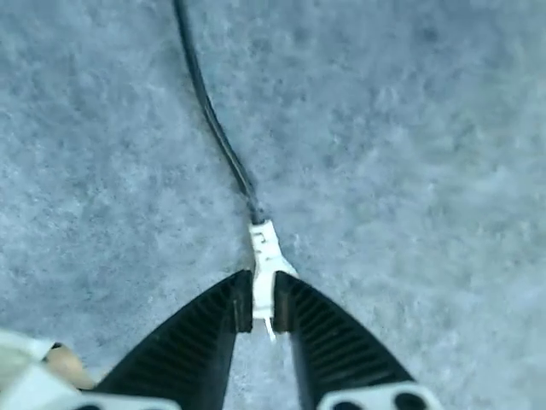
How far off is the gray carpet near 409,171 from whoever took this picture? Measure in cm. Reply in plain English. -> The camera sees the gray carpet near 409,171 at a depth of 14.6 centimetres.
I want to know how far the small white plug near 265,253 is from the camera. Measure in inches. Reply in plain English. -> Seen from the camera, the small white plug near 265,253 lies at a depth of 6.2 inches.
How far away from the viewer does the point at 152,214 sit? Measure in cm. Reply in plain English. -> The camera sees the point at 152,214 at a depth of 15.5 centimetres.
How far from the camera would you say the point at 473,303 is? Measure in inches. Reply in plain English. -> From the lens, the point at 473,303 is about 6.6 inches away.
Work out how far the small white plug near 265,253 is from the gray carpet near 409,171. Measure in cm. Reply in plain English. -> The real-world distance between the small white plug near 265,253 and the gray carpet near 409,171 is approximately 6.5 centimetres.
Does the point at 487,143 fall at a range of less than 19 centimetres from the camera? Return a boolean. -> True
